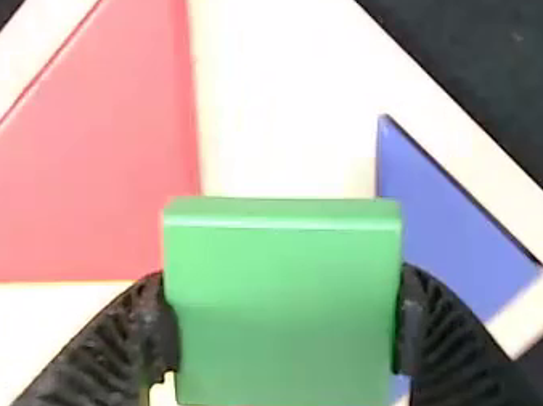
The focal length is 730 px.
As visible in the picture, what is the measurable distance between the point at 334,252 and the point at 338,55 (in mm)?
48

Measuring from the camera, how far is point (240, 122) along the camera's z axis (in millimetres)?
153

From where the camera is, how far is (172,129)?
0.500 feet

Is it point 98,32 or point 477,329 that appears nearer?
point 477,329

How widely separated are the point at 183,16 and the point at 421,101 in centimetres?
5.1

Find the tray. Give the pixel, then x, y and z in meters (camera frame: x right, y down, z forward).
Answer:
(285, 79), at (0.003, -0.026, 0.150)

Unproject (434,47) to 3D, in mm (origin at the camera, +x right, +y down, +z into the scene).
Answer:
(34, -32, 149)

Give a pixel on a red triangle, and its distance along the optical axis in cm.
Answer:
(69, 167), 15.5 cm

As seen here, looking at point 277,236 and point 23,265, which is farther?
point 23,265

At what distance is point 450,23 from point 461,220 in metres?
0.042

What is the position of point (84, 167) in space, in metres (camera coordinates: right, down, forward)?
(-0.039, -0.007, 0.155)

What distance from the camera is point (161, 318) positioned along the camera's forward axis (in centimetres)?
11.9

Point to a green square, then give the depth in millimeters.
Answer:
(281,288), 122 millimeters

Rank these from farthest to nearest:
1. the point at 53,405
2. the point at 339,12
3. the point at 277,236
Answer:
the point at 339,12 → the point at 277,236 → the point at 53,405

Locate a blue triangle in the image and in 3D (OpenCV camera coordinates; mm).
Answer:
(449,217), at (39, 3, 158)

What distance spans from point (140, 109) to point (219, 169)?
0.020 meters

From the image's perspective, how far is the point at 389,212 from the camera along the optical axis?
0.394 feet

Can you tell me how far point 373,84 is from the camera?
0.491 feet

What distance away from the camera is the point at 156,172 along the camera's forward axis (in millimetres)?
155

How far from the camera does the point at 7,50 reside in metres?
0.147

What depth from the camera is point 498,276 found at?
0.162 m
